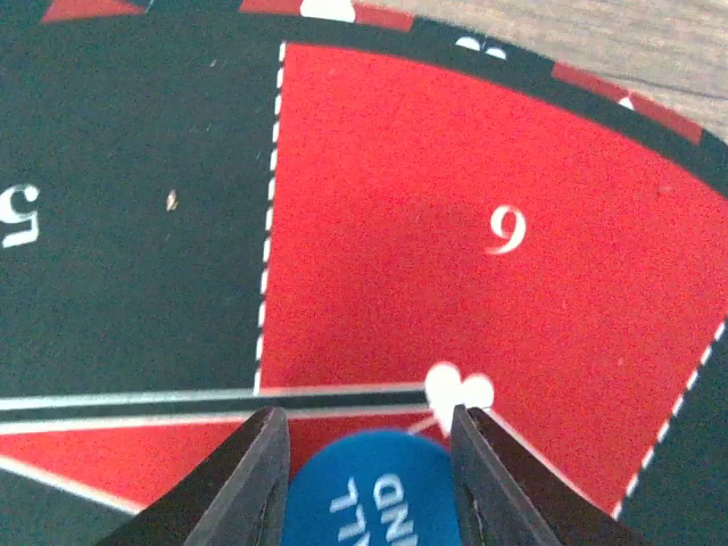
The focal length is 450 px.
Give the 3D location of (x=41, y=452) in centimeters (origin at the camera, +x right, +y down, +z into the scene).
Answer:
(-6.8, 3.8, 9.3)

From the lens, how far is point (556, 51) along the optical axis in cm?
12.5

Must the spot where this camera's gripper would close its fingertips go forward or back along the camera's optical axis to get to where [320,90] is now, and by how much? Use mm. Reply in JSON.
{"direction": "forward", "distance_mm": 19}

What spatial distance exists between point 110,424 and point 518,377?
9.2 cm

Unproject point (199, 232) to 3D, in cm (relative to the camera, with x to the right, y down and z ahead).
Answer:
(-3.8, -0.9, 10.4)

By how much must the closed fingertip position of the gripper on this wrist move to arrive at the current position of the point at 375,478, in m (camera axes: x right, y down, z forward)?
(0.002, 0.011, 0.002)

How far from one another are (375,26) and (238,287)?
0.259 ft

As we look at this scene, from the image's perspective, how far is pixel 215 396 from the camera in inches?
3.86

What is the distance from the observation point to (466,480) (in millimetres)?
81

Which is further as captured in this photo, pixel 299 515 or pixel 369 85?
pixel 369 85

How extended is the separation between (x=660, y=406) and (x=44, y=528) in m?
0.140

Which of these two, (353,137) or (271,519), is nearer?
(271,519)

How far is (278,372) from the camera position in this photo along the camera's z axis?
0.100 m

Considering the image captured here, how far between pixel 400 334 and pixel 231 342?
1.53 inches

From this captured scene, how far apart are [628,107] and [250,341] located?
0.389 feet

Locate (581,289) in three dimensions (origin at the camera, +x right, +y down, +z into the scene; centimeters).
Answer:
(5.5, 0.4, 11.1)

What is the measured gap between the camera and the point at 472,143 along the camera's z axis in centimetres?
11.5

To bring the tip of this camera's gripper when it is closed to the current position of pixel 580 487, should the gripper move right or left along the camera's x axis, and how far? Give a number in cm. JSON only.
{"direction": "right", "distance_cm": 4.9}

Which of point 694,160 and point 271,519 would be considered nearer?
point 271,519

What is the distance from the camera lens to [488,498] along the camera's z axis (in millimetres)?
68

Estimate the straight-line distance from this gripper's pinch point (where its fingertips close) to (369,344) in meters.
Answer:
0.020

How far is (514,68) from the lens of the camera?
0.121 m

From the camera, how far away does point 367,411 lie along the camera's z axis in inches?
3.95

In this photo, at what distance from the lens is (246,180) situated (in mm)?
108

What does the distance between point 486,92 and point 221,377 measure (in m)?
0.099
